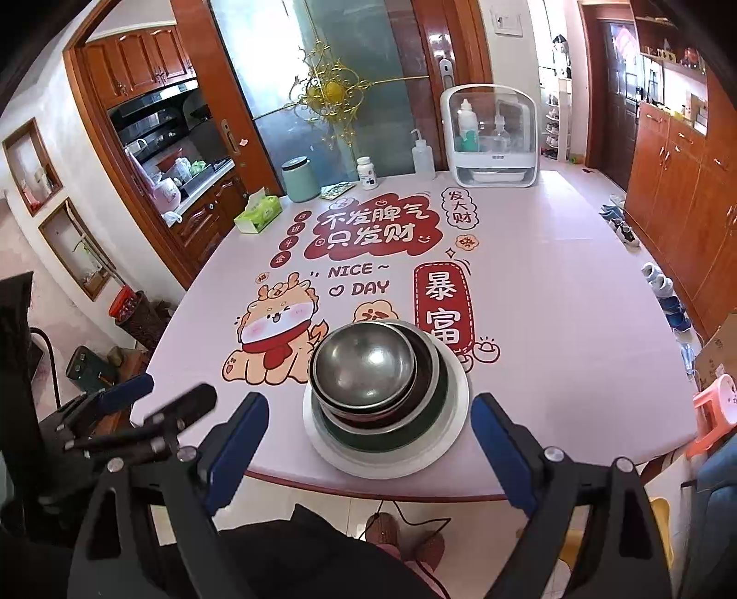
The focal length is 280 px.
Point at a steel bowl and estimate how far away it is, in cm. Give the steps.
Pixel: (364, 365)
Opposite edges: (316, 391), (410, 344)
Apparent span = sqrt((410 - 316)**2 + (391 - 344)**2) = 105 px
Physical span ~ 11.5 cm
Depth = focal length * physical span / apparent span = 280 * 11.5 / 105 = 30.7 cm
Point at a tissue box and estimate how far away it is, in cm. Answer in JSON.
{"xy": [254, 219], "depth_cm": 76.7}
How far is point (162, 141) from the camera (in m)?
1.473
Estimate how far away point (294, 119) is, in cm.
75.4
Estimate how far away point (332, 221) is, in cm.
72.6
